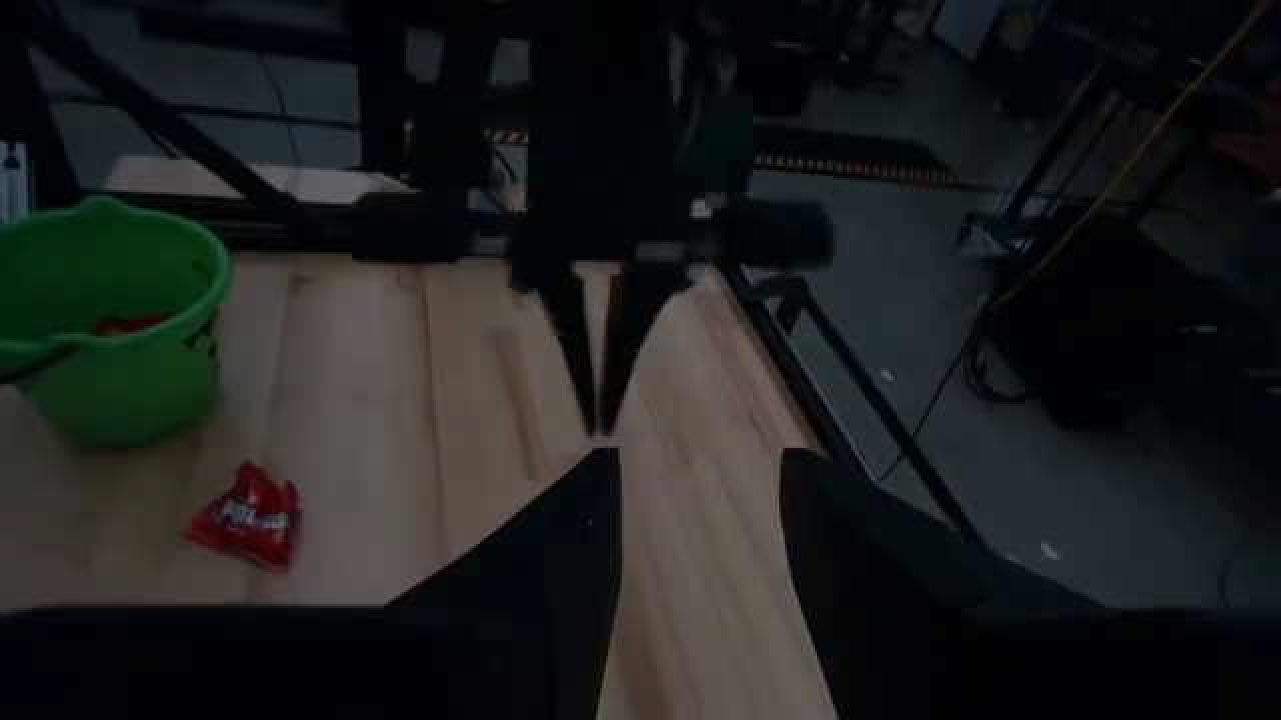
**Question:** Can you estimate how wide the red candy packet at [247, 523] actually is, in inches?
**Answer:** 2.6 inches.

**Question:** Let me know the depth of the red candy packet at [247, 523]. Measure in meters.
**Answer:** 0.473 meters.

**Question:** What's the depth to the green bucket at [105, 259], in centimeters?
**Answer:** 50.7 centimeters.

